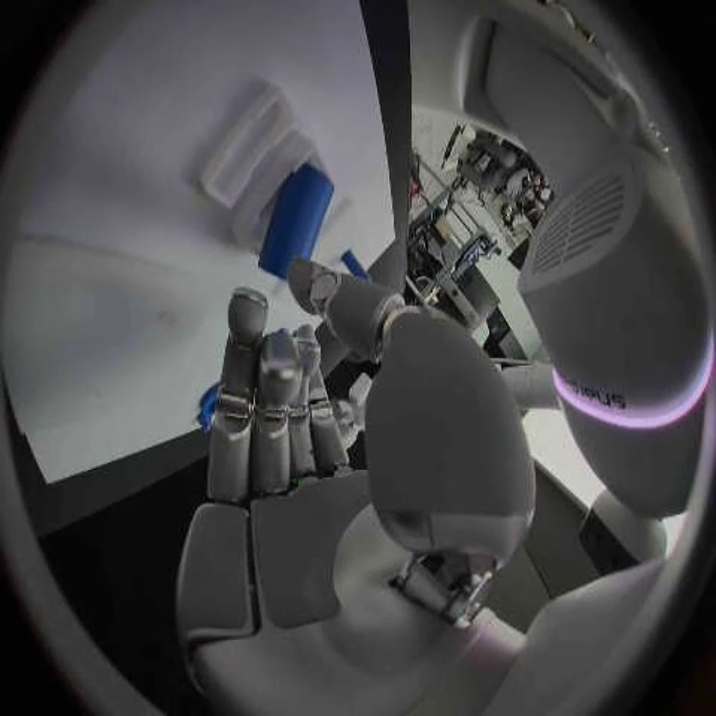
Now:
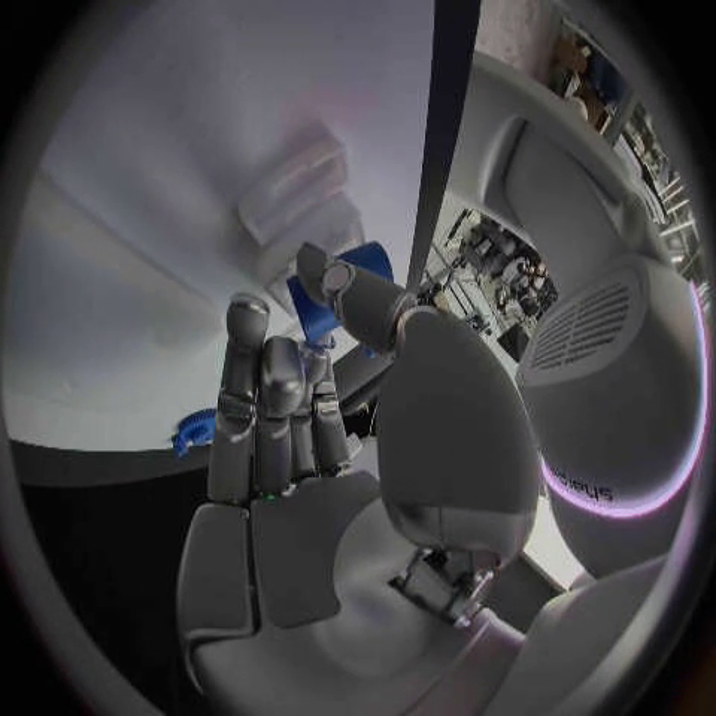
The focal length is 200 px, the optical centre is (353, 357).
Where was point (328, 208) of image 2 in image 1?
[287, 151]
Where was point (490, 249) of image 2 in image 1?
[489, 164]
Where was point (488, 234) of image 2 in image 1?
[486, 148]
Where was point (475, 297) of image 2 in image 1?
[480, 217]
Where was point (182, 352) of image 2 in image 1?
[184, 332]
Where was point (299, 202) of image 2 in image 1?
[254, 155]
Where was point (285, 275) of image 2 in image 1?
[259, 230]
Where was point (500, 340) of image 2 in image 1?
[510, 258]
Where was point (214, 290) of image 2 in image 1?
[198, 263]
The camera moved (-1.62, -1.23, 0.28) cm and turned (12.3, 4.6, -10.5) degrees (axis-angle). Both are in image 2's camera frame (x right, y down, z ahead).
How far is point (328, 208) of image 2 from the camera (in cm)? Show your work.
Same point in image 1: (287, 151)
Lens distortion: too large to triangulate
Depth ≈ 10.6 cm
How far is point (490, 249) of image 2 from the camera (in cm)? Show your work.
Same point in image 1: (489, 164)
Lens distortion: too large to triangulate
Depth ≈ 197.0 cm
